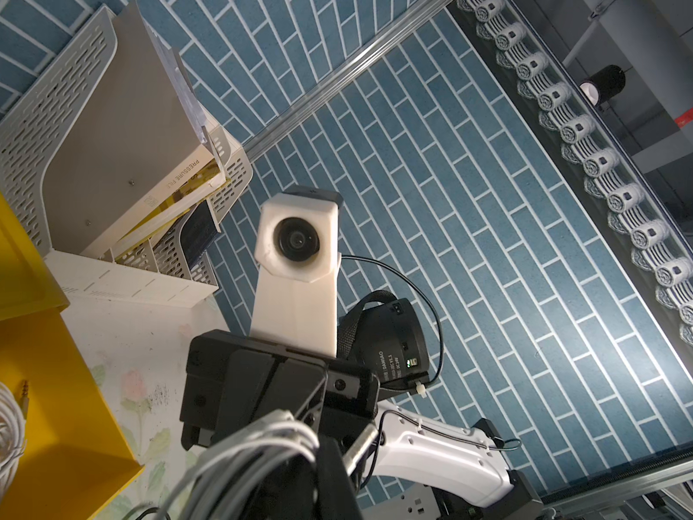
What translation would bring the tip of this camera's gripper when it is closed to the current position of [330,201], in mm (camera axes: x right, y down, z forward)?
(2, -82, 51)

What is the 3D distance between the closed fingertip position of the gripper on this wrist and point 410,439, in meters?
0.25

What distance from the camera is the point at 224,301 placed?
793 mm

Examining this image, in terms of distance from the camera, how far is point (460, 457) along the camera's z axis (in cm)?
31.6

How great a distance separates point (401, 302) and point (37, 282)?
26.7 centimetres

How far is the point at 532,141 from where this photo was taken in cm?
69.1

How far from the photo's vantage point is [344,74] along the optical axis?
75.4 cm

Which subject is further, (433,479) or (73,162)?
(73,162)

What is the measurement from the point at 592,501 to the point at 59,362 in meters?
0.90

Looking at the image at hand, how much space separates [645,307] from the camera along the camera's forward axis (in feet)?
2.07

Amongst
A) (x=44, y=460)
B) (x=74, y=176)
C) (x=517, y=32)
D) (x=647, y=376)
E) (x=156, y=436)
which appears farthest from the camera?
(x=517, y=32)

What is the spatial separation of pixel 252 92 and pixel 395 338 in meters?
0.66

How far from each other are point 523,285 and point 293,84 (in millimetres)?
684

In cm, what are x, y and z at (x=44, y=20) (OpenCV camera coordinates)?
(-40.1, -29.9, 36.2)

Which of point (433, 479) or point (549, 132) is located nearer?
point (433, 479)

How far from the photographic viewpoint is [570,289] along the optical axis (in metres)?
0.66

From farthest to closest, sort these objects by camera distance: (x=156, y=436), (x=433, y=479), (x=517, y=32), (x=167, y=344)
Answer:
1. (x=517, y=32)
2. (x=167, y=344)
3. (x=156, y=436)
4. (x=433, y=479)

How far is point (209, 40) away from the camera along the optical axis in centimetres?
51.6

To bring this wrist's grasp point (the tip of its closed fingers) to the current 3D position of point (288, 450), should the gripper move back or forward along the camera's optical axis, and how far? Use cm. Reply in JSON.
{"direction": "back", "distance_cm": 2.3}

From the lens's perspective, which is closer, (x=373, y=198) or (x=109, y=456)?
(x=109, y=456)

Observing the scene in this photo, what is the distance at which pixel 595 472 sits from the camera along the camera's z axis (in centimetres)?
62.6

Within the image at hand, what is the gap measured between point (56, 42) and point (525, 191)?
2.818ft

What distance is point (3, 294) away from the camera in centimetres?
15.6

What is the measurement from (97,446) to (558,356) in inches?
30.52

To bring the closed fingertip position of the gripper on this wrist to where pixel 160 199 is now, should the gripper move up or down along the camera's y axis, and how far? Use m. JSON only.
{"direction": "up", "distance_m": 0.132}

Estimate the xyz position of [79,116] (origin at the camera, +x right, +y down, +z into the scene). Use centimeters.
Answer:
(-37.1, -18.7, 37.5)

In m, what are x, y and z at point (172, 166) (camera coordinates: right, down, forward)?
(-0.220, -0.109, 0.348)
